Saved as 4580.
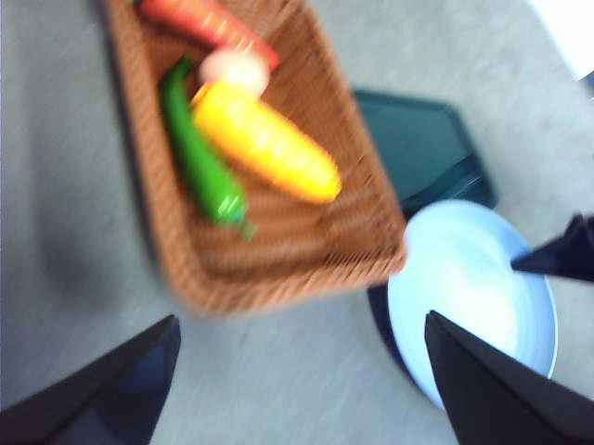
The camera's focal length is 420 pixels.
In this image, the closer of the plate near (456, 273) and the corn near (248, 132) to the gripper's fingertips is the corn.
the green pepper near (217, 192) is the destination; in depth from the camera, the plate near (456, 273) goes closer
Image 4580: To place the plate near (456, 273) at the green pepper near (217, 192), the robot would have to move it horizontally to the left in the image.
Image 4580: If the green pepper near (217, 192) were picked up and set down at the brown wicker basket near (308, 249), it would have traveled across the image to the right.
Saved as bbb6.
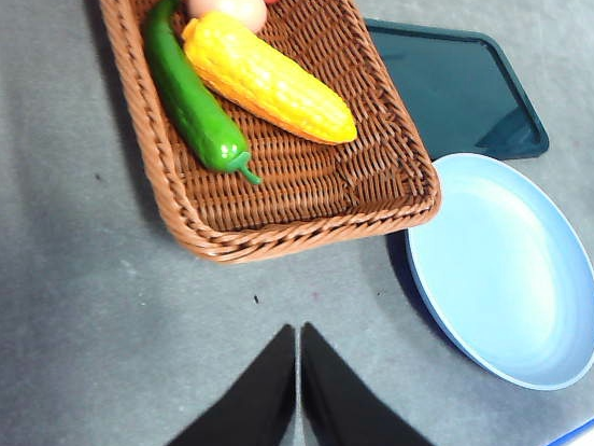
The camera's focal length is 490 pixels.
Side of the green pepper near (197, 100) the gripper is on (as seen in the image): right
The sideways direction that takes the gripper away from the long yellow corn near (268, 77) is right.
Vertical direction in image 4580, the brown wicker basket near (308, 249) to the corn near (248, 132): up.
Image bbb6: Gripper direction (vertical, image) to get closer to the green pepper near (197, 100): up.
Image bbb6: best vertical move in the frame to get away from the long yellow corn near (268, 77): down
